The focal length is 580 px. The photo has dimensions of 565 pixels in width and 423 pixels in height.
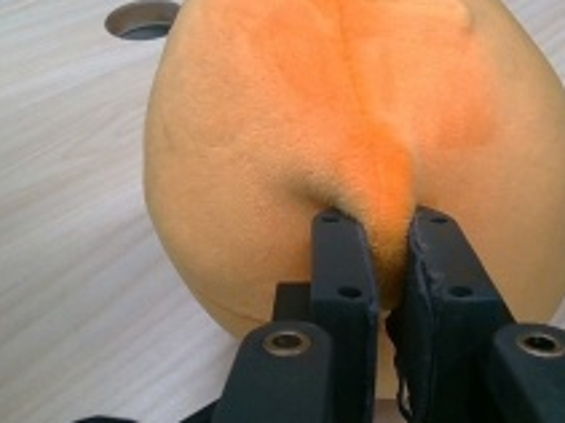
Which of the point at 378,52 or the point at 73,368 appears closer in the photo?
the point at 378,52

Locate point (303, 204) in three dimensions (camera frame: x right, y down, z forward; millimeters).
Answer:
(4, -1, 105)

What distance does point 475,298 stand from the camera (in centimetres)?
7.4

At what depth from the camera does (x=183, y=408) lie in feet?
0.632

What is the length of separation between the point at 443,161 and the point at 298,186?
27 mm

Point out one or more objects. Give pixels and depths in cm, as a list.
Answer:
- orange plush toy (365,105): 10.5 cm
- worktop (44,156): 28.3 cm

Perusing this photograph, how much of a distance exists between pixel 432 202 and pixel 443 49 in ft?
0.107

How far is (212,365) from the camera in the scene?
0.668ft

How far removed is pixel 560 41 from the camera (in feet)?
1.121

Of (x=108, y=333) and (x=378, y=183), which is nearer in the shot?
(x=378, y=183)

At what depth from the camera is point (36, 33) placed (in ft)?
1.185

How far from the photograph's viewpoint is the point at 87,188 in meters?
0.266

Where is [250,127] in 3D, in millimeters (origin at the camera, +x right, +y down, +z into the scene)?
(-6, -15, 107)

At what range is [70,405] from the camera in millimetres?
196

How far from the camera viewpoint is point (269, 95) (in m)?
0.106

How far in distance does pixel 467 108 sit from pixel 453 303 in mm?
51

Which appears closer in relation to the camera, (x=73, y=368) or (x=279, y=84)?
(x=279, y=84)

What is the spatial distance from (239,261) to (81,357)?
0.119 meters
